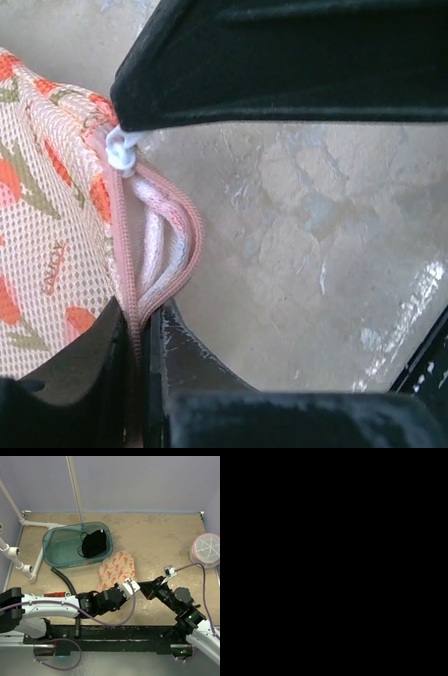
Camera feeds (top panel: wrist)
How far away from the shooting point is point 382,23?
9.1 cm

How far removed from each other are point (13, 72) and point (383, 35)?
0.170 m

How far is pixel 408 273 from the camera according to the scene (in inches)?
10.20

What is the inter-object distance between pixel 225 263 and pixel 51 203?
0.113m

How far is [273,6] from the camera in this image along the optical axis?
0.292 feet

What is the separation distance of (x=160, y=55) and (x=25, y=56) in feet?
0.803

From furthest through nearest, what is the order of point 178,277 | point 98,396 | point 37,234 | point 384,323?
point 384,323 → point 37,234 → point 178,277 → point 98,396

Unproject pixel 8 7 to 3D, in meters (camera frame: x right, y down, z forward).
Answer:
(-0.157, -0.158, 0.300)

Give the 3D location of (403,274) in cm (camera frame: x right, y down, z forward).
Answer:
(9.9, 2.8, 25.9)

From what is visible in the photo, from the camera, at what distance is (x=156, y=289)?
12.4 cm

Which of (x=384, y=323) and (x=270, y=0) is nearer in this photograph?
(x=270, y=0)

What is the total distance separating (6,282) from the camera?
0.588ft

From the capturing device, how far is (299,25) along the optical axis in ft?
0.304

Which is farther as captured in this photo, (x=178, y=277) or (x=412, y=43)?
(x=178, y=277)

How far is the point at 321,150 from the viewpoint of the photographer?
27.4 centimetres

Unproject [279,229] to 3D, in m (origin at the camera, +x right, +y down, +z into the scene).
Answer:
(0.031, 0.003, 0.265)

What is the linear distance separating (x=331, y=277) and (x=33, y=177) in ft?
0.558

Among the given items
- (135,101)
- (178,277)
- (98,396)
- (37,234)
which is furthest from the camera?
(37,234)

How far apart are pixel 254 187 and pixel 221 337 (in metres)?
0.091

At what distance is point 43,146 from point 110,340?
0.117 m

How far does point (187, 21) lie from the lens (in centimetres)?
9.3

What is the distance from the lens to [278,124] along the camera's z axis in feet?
0.911
